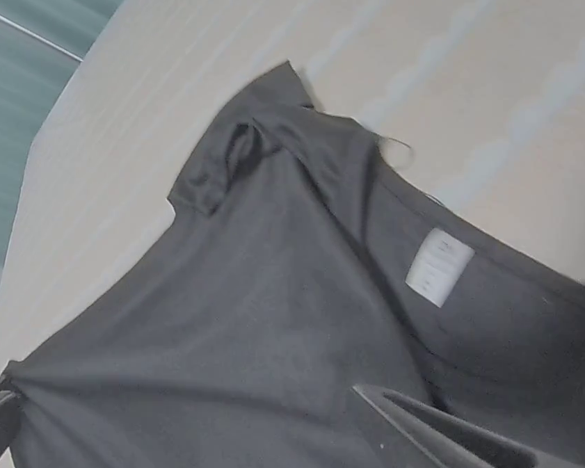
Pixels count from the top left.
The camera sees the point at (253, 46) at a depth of 338 mm.
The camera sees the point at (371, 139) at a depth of 203 mm.
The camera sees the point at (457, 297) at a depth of 169 mm.
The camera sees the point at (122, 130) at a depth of 490 mm.
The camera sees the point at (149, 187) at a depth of 373 mm.
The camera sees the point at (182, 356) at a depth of 231 mm.
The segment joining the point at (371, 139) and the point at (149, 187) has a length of 263 mm.
